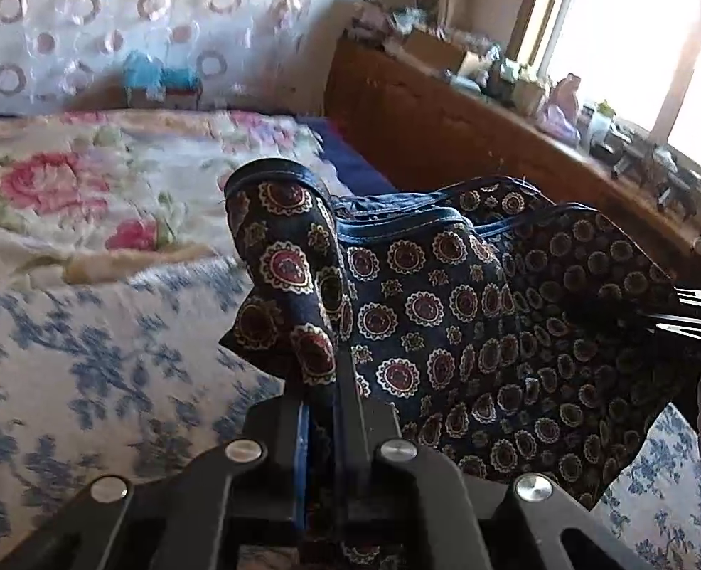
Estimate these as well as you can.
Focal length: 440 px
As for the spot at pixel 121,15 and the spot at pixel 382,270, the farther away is the spot at pixel 121,15.
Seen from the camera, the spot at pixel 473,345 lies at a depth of 0.16 m.
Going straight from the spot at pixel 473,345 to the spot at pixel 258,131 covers 1.22 m.
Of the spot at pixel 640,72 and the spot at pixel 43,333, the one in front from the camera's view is the spot at pixel 43,333.
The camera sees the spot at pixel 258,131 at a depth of 1.23 m.
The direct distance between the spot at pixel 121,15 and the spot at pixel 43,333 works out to 1.76 m.
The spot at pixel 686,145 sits 1.23 m from the camera.
